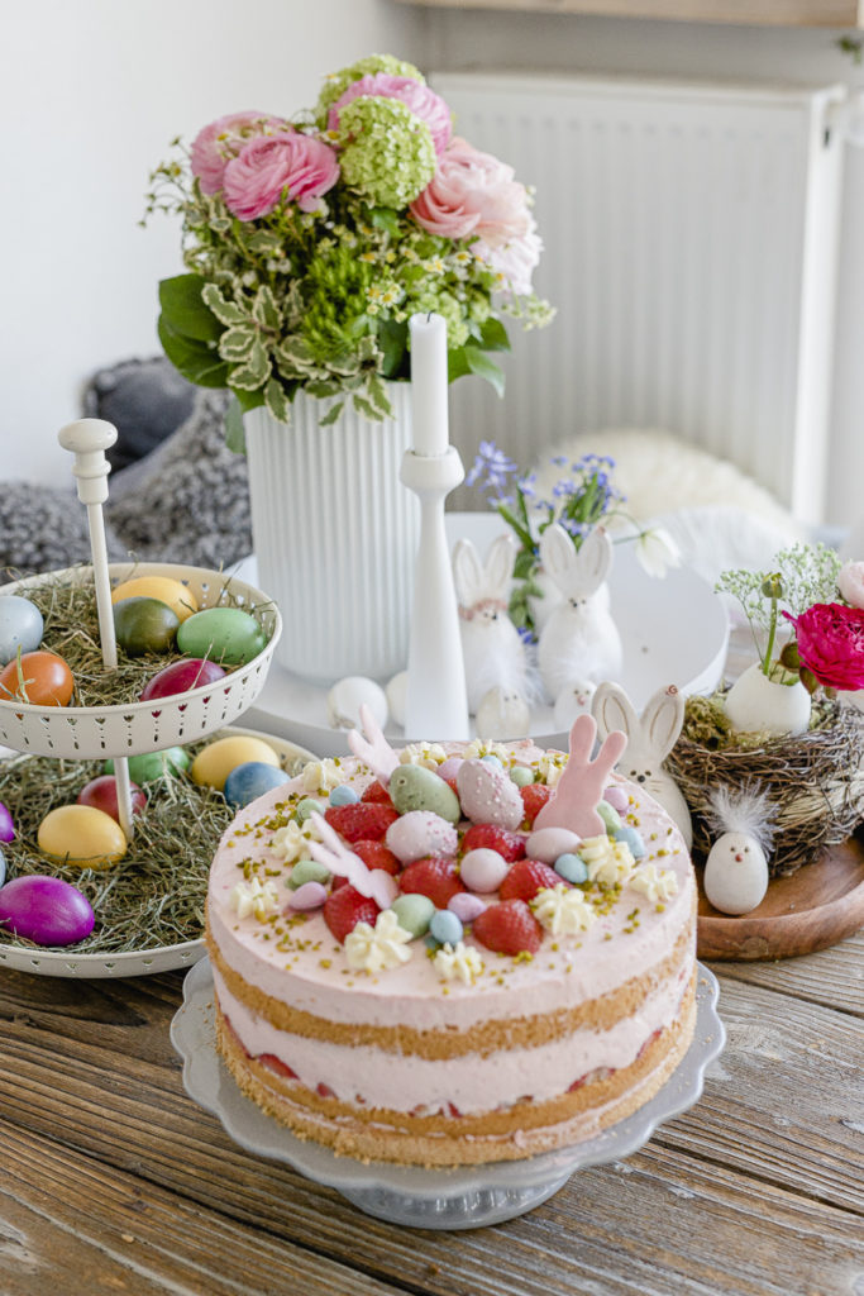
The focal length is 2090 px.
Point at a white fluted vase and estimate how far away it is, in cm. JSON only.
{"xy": [334, 535], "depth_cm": 159.2}
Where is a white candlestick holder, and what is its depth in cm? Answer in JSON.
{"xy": [434, 609], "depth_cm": 148.2}
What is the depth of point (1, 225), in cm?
204.0
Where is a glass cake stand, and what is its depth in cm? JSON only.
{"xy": [424, 1185], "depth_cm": 109.6}
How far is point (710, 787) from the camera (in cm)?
136.7
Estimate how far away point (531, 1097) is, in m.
1.100
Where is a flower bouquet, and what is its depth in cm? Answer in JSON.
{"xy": [339, 246], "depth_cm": 148.4}
